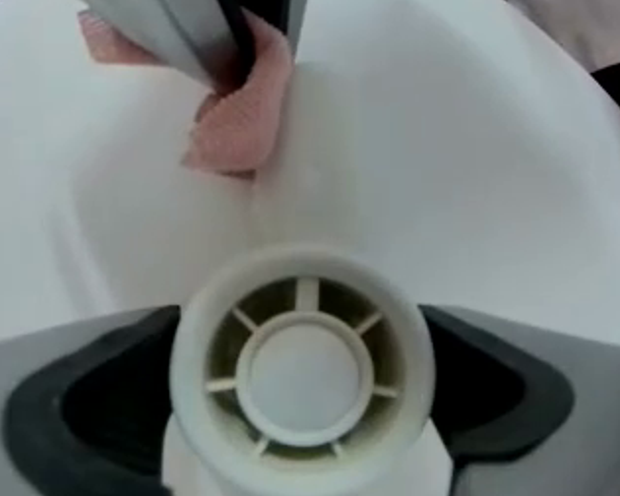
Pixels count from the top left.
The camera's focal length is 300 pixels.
Looking at this photo, is the spot at (62, 95) or the small white fan at pixel (296, 380) farther from where the picture was taken?
The spot at (62, 95)
Looking at this photo, is the spot at (463, 30) or the spot at (367, 412) farther from where the picture was taken?
The spot at (463, 30)
Looking at this photo, is the spot at (87, 154) or the cloth at pixel (241, 113) farther from where the picture was taken?
The spot at (87, 154)
Measure how far the spot at (556, 321) and the cloth at pixel (241, 113) are from each other.
163 millimetres
i need the depth for the spot at (365, 71)
134 millimetres
What depth does the camera see the spot at (556, 321) at?
121 millimetres
